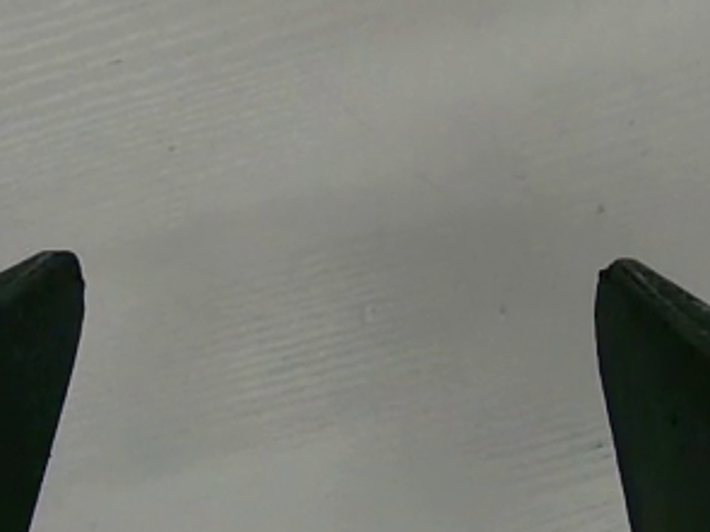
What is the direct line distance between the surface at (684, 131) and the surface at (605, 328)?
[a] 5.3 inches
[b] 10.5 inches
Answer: [a]
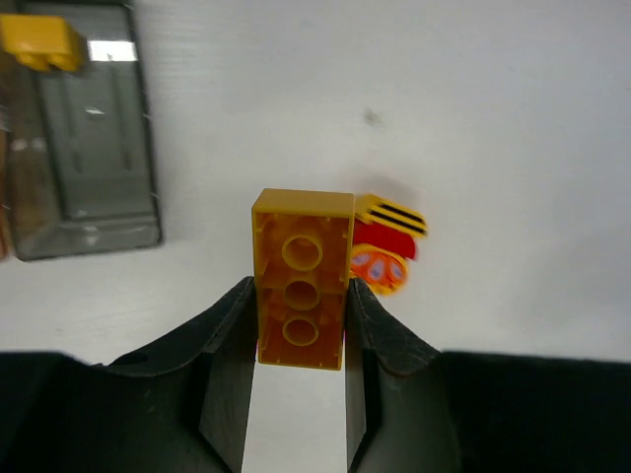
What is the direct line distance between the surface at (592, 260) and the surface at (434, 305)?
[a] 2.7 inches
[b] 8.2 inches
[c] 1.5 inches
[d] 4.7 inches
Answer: [b]
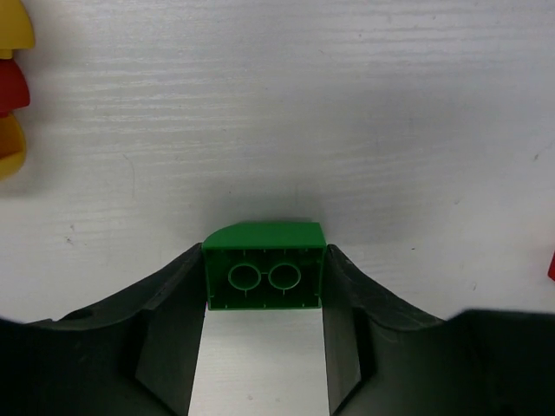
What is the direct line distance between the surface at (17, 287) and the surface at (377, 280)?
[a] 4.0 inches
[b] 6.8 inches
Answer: [b]
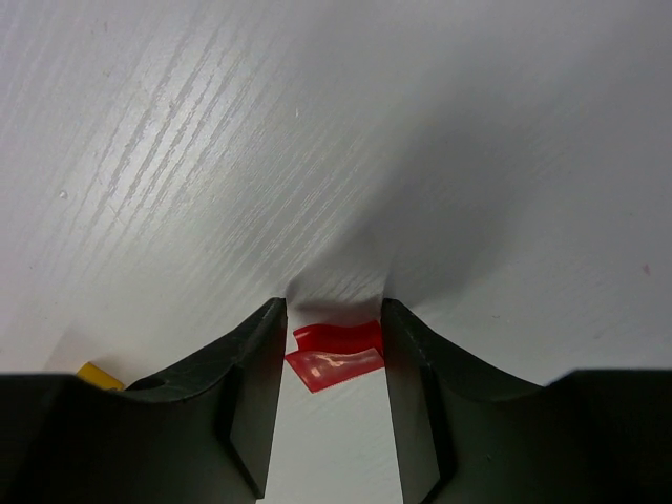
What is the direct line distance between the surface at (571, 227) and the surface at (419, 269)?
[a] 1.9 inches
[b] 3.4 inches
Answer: [a]
